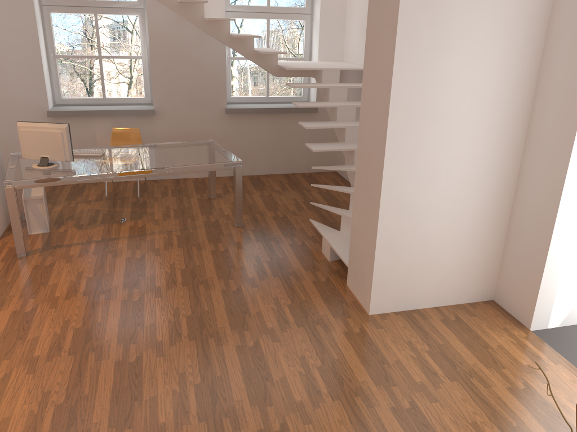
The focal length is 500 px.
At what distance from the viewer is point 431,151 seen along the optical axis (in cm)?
354

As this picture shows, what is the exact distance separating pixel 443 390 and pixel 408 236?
3.69 feet

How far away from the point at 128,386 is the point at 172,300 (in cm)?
103

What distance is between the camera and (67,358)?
332 cm

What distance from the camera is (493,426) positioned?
2857 millimetres

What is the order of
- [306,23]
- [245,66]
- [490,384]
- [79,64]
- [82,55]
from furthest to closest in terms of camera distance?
[245,66]
[79,64]
[306,23]
[82,55]
[490,384]

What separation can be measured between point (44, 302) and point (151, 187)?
2.99 m

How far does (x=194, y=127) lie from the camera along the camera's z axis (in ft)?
22.9

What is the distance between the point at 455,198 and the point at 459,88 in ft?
2.68

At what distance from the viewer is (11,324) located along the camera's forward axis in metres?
3.67

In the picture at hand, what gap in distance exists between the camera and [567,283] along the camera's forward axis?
3706 mm

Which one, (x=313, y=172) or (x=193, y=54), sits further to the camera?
(x=313, y=172)

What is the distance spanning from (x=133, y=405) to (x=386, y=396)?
152 centimetres

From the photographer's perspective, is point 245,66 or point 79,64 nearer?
point 79,64

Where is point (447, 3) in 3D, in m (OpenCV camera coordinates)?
(1.01, -1.36, 3.19)

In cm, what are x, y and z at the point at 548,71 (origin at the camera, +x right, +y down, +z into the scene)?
(179, -99, 344)

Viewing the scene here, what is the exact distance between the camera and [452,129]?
352cm

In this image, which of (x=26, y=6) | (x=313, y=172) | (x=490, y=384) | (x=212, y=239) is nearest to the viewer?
(x=490, y=384)

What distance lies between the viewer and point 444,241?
3846mm

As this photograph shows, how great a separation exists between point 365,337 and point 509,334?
3.57ft

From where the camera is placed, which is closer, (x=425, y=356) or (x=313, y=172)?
(x=425, y=356)

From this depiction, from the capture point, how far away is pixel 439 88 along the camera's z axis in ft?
11.1

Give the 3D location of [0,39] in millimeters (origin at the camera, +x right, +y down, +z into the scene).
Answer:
(-3478, -2132, 6031)
